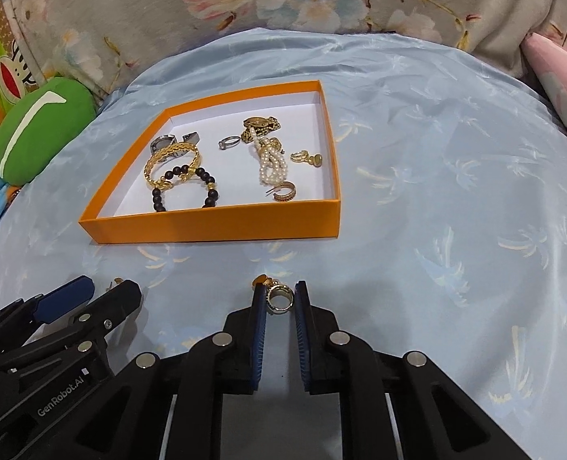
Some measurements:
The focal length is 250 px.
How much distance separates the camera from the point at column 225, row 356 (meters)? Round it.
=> 0.07
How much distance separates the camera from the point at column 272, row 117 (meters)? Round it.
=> 0.24
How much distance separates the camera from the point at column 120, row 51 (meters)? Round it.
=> 0.39
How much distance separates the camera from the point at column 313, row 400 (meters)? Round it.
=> 0.09
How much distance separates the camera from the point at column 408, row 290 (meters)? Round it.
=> 0.12
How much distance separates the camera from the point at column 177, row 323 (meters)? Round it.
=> 0.13
